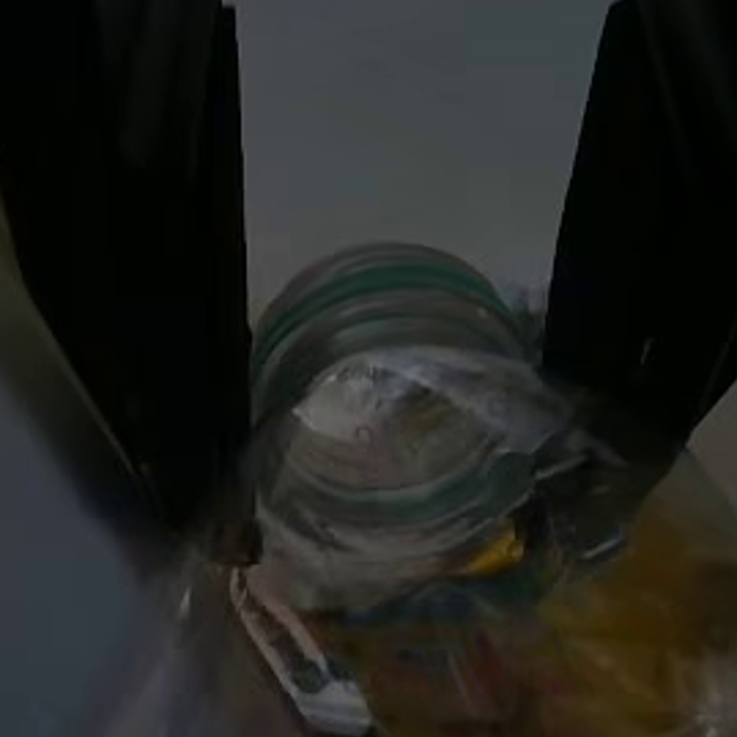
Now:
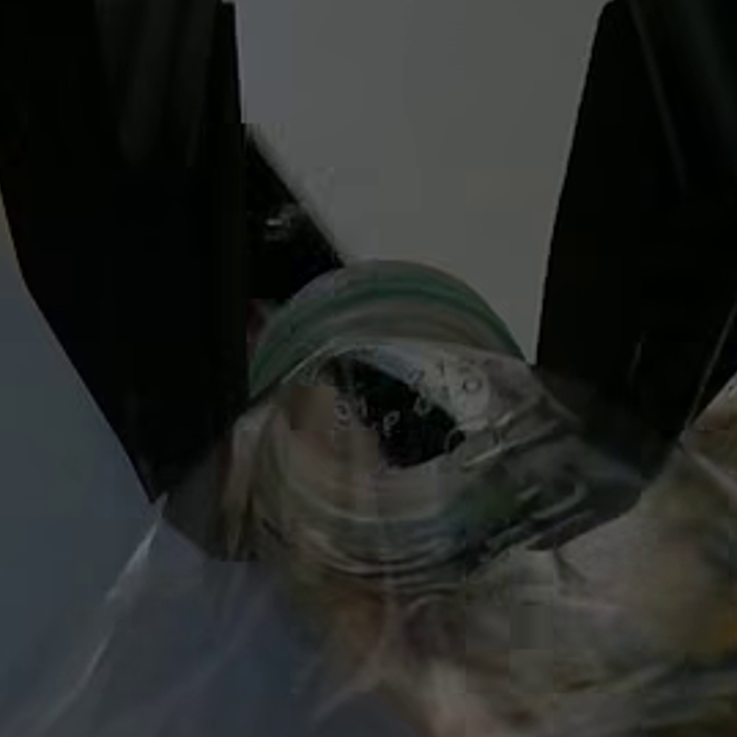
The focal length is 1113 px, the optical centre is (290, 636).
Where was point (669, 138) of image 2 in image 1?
on the gripper
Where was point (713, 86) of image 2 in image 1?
on the gripper
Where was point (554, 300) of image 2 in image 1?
on the gripper
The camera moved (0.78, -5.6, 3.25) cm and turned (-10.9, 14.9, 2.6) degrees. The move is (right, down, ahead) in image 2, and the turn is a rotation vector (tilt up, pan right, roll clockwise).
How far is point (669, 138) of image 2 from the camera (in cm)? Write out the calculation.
Same point in image 1: it moves with the camera, so can't triangulate
Depth by eye: about 7.3 cm
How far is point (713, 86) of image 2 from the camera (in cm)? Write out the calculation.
Same point in image 1: it moves with the camera, so can't triangulate
Depth by eye: about 7.0 cm
